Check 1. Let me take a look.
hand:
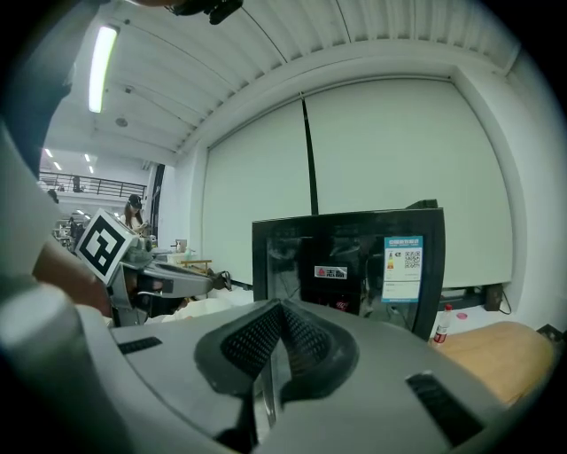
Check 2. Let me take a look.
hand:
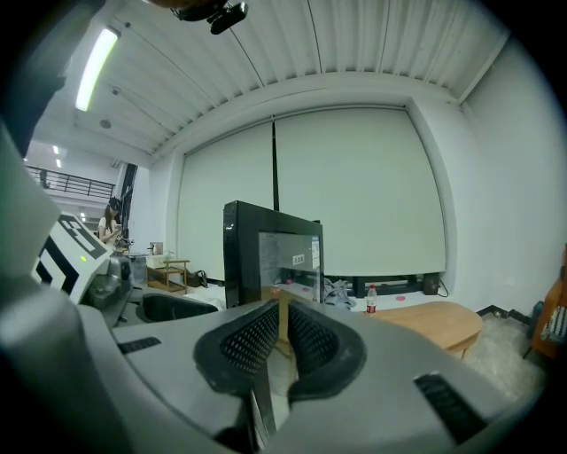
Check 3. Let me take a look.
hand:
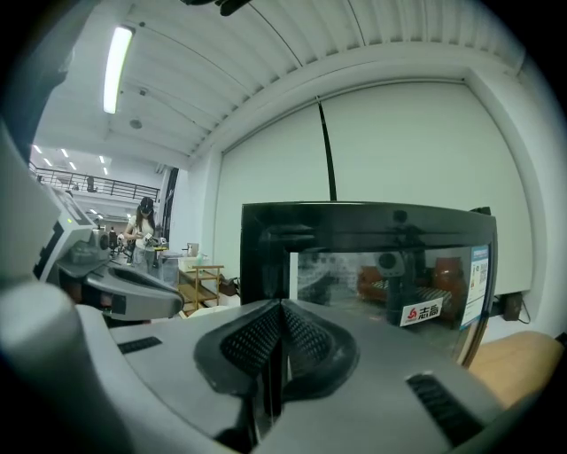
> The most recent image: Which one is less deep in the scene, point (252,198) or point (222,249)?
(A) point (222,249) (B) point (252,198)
(B) point (252,198)
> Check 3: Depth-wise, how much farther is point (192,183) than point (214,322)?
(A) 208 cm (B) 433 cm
(A) 208 cm
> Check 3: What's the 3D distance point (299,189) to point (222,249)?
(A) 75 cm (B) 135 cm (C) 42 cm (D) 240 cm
(B) 135 cm
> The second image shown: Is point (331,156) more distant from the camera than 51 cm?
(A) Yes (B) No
(A) Yes
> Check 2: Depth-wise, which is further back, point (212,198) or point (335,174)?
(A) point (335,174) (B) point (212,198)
(B) point (212,198)
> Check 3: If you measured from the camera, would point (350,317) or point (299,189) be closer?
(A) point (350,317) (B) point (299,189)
(A) point (350,317)
